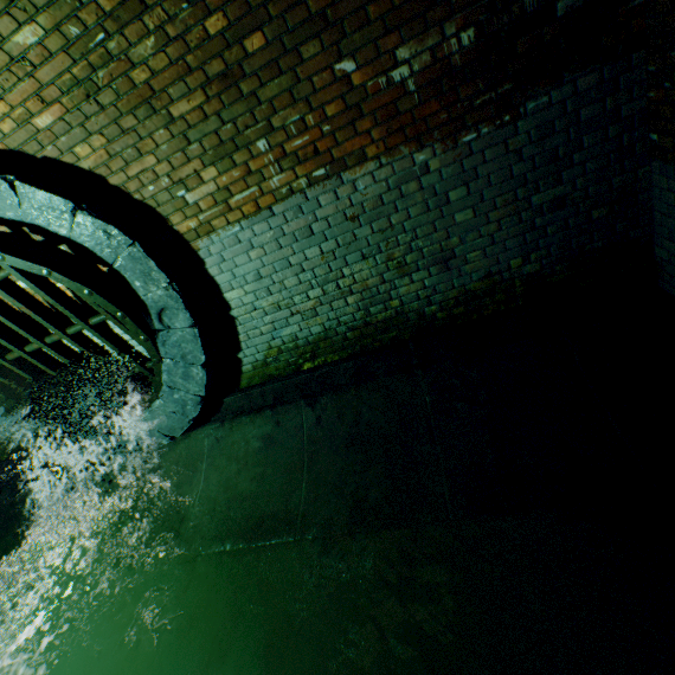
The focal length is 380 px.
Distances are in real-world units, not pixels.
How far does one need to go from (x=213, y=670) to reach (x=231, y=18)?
14.3 feet

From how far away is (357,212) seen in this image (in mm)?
3049

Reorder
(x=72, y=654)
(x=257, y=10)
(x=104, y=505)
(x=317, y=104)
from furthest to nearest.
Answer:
1. (x=104, y=505)
2. (x=72, y=654)
3. (x=317, y=104)
4. (x=257, y=10)

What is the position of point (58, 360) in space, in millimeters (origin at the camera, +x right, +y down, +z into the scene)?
(-3011, 240, 4002)

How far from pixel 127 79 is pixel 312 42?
1.27 meters

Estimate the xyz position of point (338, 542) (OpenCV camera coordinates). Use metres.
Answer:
(0.00, 1.64, 3.11)

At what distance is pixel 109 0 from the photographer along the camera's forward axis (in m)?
2.10

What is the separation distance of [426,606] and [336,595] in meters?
0.65

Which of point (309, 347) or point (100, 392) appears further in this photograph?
point (100, 392)

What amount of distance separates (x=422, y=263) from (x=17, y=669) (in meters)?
5.08

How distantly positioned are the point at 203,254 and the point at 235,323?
77cm

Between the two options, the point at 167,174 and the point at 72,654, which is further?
the point at 72,654

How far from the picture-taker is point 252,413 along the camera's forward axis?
4201mm

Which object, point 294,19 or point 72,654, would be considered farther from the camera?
point 72,654

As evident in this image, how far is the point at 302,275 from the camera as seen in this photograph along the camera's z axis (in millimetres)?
3414

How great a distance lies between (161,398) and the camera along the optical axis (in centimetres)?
405

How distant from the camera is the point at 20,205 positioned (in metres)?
2.84

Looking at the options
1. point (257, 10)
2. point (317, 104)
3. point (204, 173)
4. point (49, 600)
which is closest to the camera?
point (257, 10)

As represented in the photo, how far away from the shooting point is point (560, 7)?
7.35 ft

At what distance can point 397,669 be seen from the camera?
2.32 meters

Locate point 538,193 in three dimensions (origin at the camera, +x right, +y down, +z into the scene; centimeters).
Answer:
(151, -109, 287)

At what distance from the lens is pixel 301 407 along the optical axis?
399cm

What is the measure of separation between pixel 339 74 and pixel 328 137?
40 centimetres
